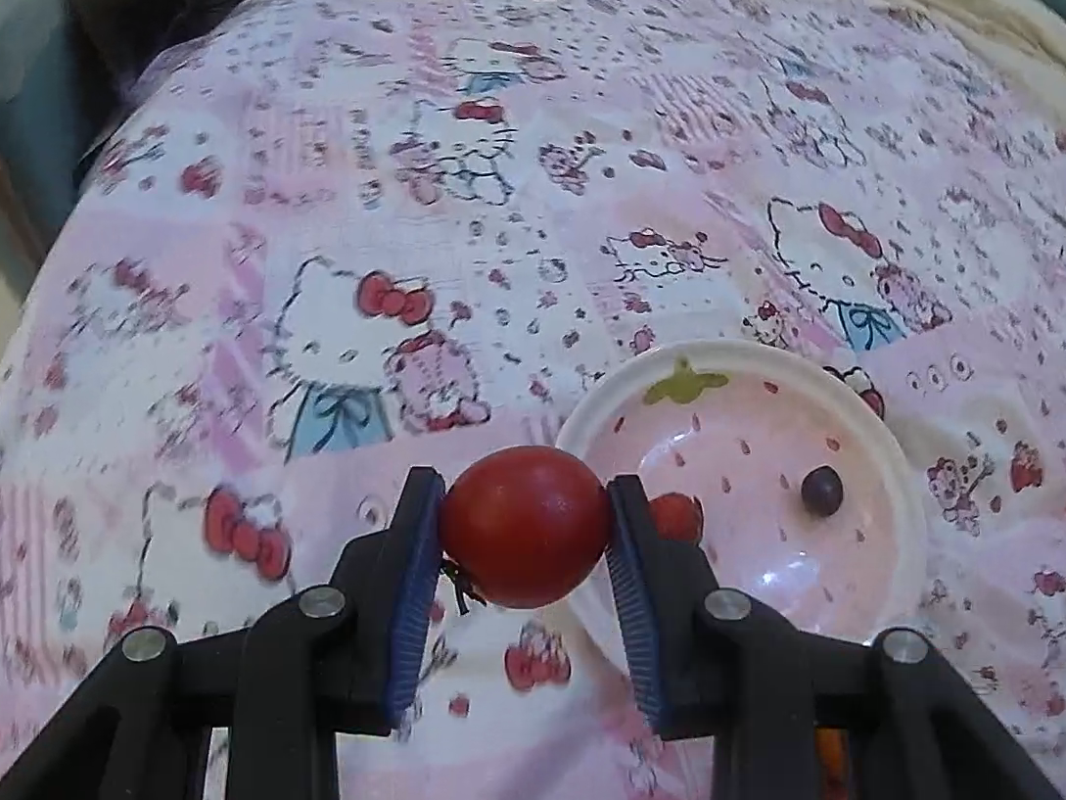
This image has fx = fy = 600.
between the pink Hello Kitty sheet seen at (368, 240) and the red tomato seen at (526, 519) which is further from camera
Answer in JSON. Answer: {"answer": "pink Hello Kitty sheet"}
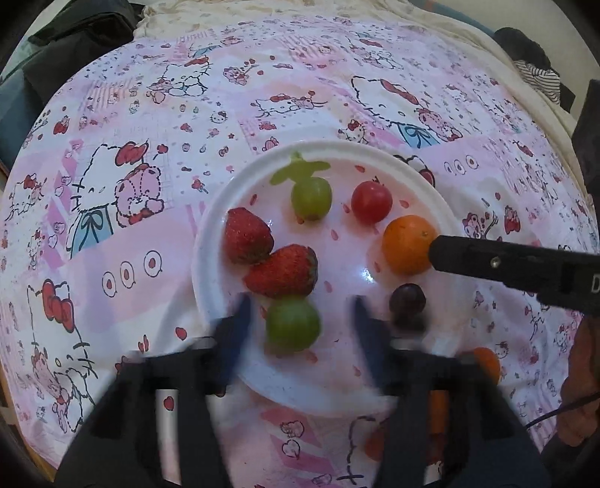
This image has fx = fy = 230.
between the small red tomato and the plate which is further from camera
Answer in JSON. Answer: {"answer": "small red tomato"}
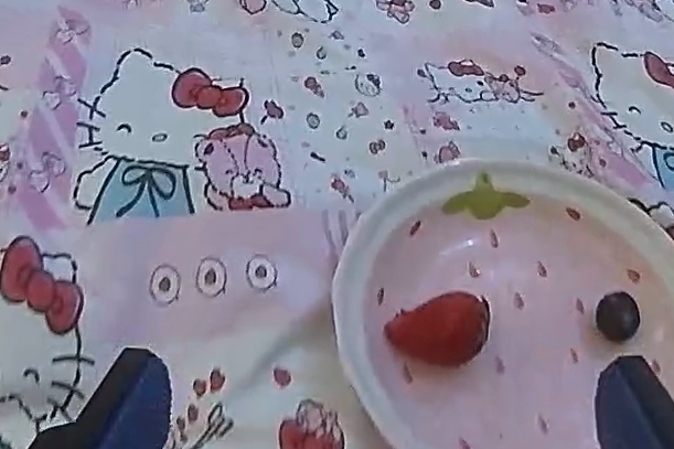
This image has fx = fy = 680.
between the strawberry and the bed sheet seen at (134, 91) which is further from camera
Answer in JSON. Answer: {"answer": "bed sheet"}
